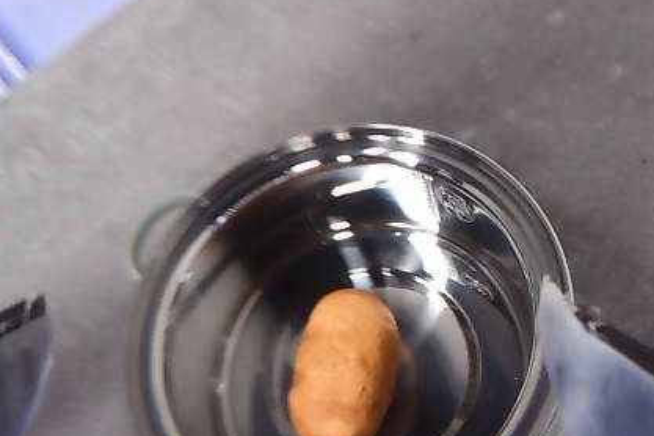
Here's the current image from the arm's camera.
> Do we move right or left to line up with the potato at pixel x=347, y=370?
Right.
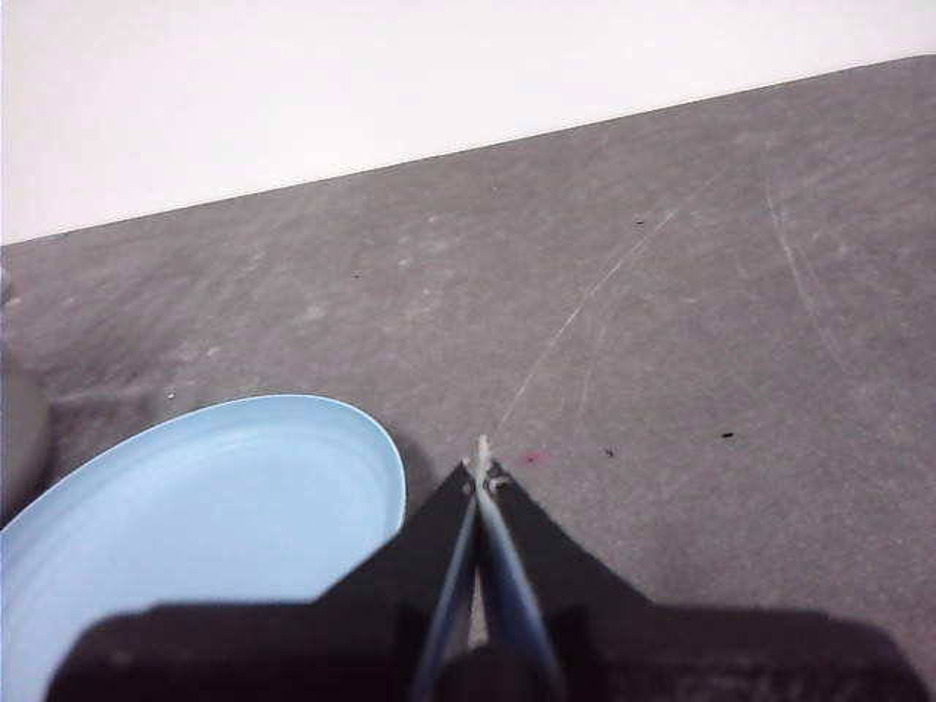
> Do we move right or left to line up with the plate at pixel x=205, y=511?
Left.
